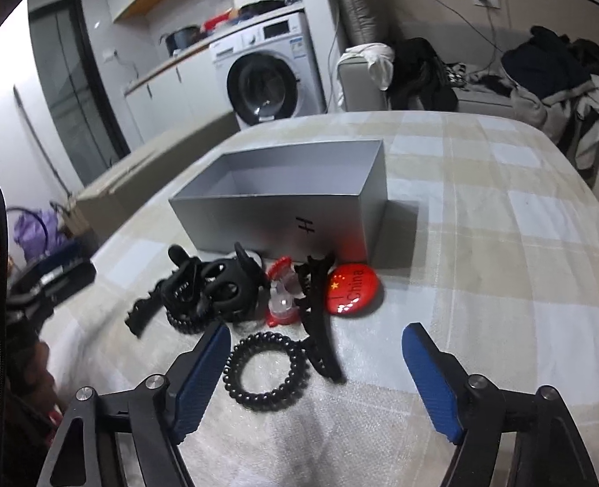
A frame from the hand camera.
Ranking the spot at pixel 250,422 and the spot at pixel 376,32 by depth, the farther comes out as the spot at pixel 376,32.
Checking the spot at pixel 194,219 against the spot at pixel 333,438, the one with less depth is the spot at pixel 333,438.
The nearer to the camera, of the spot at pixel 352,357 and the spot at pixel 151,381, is the spot at pixel 151,381.
